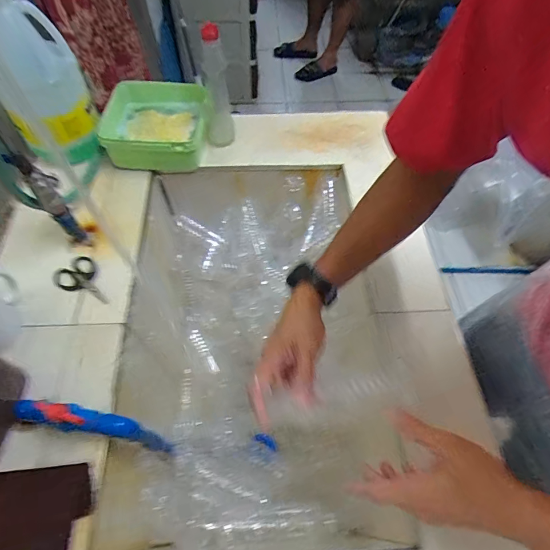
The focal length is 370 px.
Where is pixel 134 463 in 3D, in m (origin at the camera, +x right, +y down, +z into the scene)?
(-0.212, 0.284, 0.552)

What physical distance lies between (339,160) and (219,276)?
364 millimetres

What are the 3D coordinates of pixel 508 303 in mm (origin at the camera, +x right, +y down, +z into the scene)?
(345, 42, 552)

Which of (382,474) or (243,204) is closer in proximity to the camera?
(382,474)

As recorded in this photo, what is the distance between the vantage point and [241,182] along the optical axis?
786 mm

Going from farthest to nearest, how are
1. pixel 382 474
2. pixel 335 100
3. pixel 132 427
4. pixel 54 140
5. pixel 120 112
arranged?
pixel 335 100 → pixel 120 112 → pixel 54 140 → pixel 132 427 → pixel 382 474

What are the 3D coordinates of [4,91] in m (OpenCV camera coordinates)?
(-0.476, -0.322, 0.659)

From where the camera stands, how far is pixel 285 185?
77.0 cm

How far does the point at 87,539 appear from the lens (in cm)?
43.3

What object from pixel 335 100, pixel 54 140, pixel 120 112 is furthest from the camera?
pixel 335 100

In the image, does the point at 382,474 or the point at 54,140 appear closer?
the point at 382,474

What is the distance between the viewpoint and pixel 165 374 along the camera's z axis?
816 mm

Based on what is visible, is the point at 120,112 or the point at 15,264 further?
the point at 120,112

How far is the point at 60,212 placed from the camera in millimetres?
593

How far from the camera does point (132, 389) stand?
2.543 ft

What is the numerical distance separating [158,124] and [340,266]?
561 millimetres

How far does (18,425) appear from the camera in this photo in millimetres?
497

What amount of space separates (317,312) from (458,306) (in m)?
1.222

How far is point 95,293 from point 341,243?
40.7 centimetres

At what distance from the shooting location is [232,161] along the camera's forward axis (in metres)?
0.776

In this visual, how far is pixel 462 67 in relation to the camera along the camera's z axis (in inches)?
12.15

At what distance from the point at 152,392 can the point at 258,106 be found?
204.5 cm

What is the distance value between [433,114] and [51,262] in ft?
2.025
